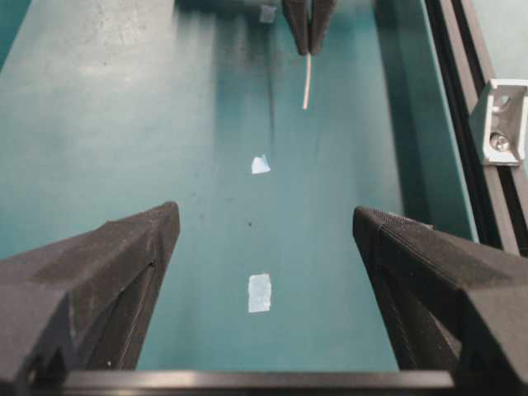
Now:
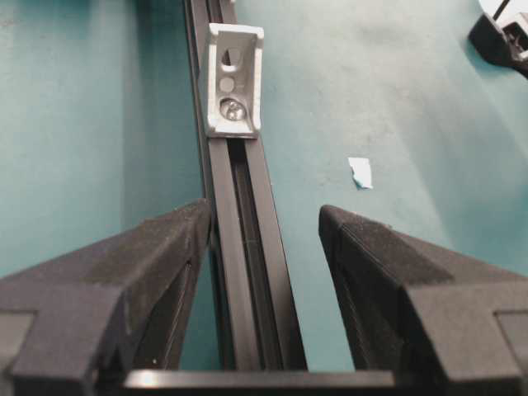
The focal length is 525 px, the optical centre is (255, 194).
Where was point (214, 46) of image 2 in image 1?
[491, 96]
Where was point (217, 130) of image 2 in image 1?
[490, 160]
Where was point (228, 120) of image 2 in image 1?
[497, 151]
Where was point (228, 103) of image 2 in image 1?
[496, 137]
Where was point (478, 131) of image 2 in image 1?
out of view
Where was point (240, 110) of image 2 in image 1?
[507, 143]
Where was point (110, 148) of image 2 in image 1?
[385, 164]
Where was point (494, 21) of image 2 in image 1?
out of view
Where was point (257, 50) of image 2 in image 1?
[525, 98]
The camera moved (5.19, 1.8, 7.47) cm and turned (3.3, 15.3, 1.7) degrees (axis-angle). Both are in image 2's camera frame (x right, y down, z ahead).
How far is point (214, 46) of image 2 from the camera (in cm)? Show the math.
In image 1: (491, 96)
Lens distortion: small
With the camera's turn undone = (491, 96) rotated by (-3.3, -15.3, -1.7) degrees = (334, 129)
Disparity in x = 334 - 214 = 120 px
Pixels from centre = 334 - 255 = 79 px
Depth = (focal length × move right - pixels from centre × move ahead) / disparity = (525 × 5.19 - 79 × 7.47) / 120 = (2724.75 - 590.13) / 120 = 2134.62 / 120 = 17.8 cm
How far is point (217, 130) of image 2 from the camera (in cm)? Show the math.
In image 1: (490, 160)
Lens distortion: small
With the camera's turn undone = (490, 160) rotated by (-3.3, -15.3, -1.7) degrees = (336, 187)
Disparity in x = 336 - 217 = 119 px
Pixels from centre = 336 - 255 = 81 px
Depth = (focal length × move right - pixels from centre × move ahead) / disparity = (525 × 5.19 - 81 × 7.47) / 119 = (2724.75 - 605.07) / 119 = 2119.68 / 119 = 17.8 cm
